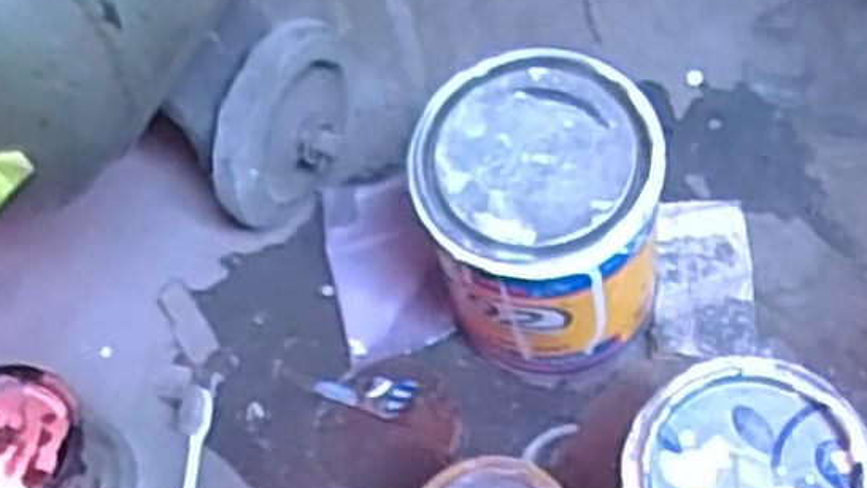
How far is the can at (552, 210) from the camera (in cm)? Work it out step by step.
Edge pixels: (536, 47), (536, 375)
Physical size ≈ 15.4 cm
Size in pixels = 375 - 47 = 328 px
Focal length ≈ 1200 px
Depth = focal length × physical size / size in pixels = 1200 × 15.4 / 328 = 56.3 cm
